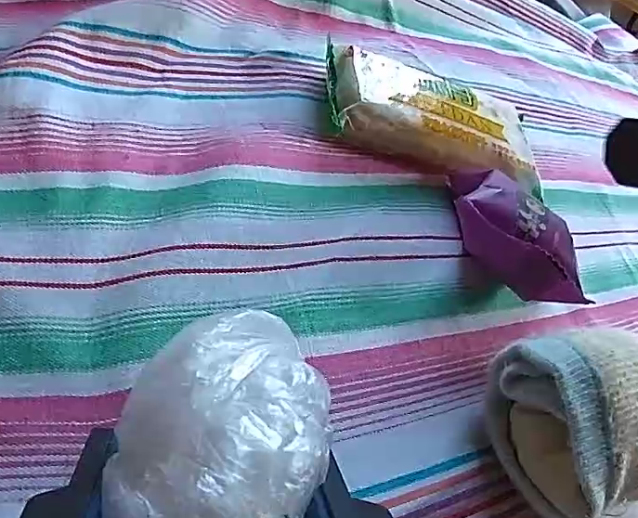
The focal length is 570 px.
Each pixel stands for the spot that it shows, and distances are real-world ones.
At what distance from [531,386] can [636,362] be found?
1.42 inches

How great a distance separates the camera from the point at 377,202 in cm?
20.8

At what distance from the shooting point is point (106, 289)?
0.141 meters

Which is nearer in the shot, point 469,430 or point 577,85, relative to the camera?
point 469,430

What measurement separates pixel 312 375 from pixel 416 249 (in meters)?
0.100

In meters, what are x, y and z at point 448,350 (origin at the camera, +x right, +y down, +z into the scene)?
(0.042, 0.028, 0.178)

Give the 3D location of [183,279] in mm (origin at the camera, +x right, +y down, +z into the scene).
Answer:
(-37, 6, 153)

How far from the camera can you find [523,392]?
0.493ft

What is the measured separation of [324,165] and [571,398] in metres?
0.119

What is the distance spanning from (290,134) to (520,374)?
11.9cm

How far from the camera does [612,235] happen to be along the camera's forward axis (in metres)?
0.275

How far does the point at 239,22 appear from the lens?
24.3 cm

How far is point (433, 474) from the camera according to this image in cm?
14.7

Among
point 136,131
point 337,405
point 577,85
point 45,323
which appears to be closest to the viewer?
point 45,323

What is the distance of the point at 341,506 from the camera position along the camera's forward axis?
92mm

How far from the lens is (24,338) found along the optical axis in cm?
12.3

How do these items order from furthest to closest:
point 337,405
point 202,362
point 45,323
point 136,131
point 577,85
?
1. point 577,85
2. point 136,131
3. point 337,405
4. point 45,323
5. point 202,362

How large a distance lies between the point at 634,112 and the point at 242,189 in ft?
1.279

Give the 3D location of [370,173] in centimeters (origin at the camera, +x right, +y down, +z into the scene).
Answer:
(2.0, -3.3, 21.7)

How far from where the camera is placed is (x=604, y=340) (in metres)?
0.153

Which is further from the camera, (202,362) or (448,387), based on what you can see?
(448,387)

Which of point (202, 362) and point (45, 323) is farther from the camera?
point (45, 323)
